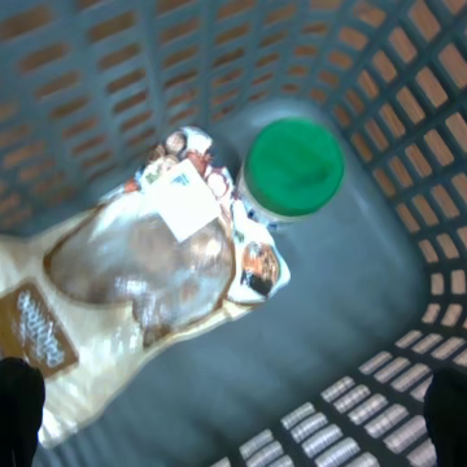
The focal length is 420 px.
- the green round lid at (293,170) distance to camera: 283 millimeters
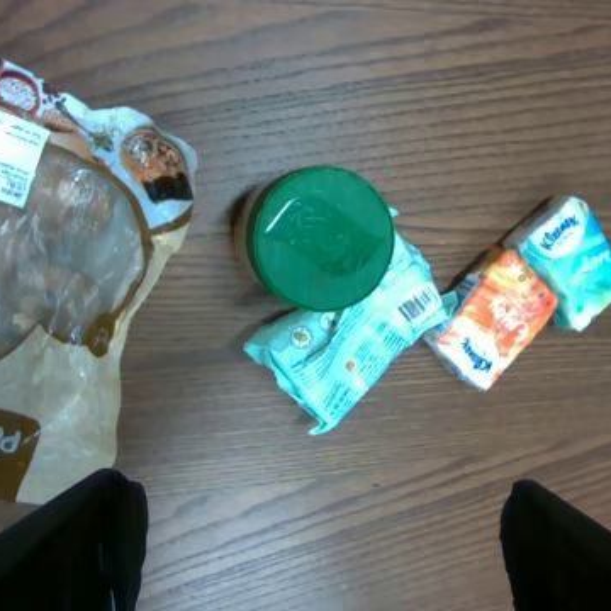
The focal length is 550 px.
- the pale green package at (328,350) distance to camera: 302 millimeters
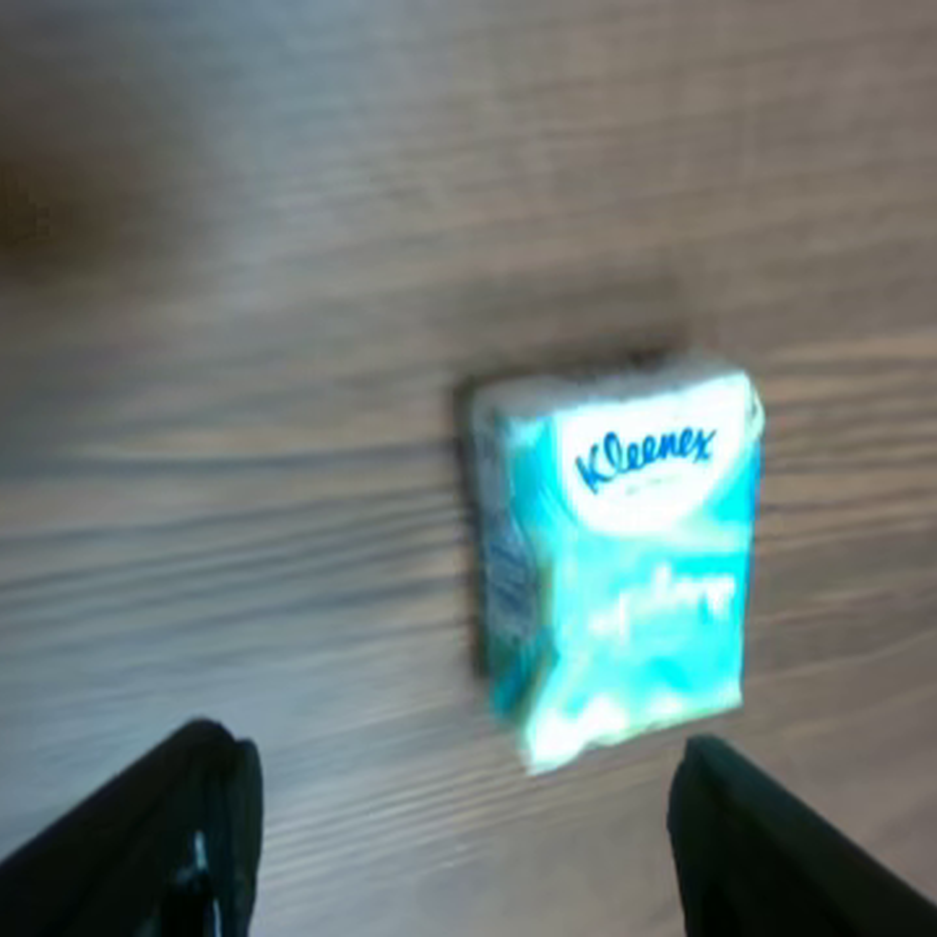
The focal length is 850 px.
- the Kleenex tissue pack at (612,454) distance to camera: 151 millimeters
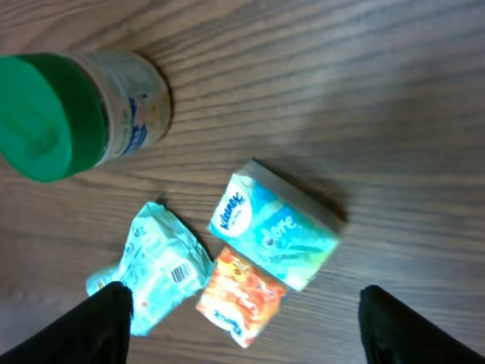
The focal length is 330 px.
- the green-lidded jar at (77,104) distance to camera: 159 millimeters
